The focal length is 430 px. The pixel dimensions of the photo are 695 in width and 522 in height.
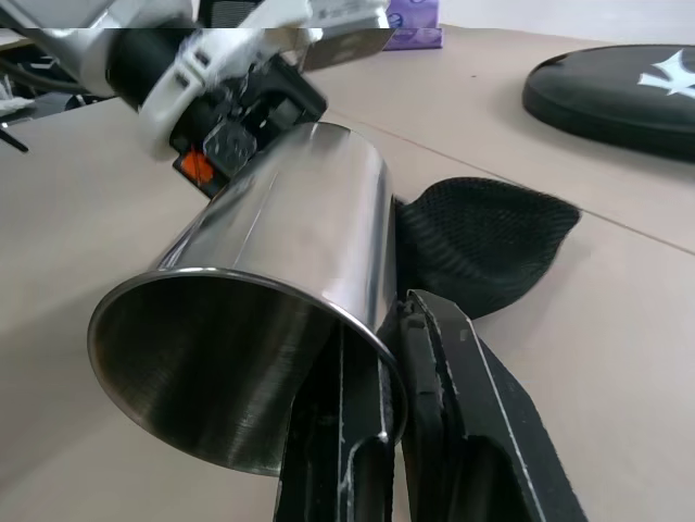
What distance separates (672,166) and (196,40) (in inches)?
12.23

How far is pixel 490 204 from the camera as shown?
21.3 cm

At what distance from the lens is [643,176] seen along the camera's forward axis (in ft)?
0.939

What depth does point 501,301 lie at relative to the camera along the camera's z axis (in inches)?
7.80

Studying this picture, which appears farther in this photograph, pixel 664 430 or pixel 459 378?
pixel 664 430

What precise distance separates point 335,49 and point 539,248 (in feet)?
0.425

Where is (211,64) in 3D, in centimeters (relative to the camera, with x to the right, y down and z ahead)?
(-5.0, -7.3, 16.0)

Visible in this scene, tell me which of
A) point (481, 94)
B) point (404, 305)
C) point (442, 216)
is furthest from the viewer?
point (481, 94)

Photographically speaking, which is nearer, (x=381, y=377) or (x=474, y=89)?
(x=381, y=377)

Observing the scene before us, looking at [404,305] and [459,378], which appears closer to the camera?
[459,378]

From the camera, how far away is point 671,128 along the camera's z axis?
28.8 cm

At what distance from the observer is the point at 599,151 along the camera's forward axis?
12.47 inches

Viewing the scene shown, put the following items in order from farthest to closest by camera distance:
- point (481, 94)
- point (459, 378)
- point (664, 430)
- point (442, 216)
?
point (481, 94) > point (442, 216) > point (664, 430) > point (459, 378)

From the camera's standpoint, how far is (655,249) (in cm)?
22.9

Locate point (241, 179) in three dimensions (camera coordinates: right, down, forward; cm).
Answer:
(-2.5, -2.0, 10.5)

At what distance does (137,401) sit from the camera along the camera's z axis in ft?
0.282

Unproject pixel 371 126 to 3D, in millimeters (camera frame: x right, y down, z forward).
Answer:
(26, -121, 388)

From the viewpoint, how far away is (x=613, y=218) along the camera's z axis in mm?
254

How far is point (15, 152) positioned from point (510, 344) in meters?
0.497

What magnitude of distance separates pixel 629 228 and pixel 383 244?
8.51 inches

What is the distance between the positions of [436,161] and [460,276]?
0.517 ft

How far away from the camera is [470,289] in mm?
193
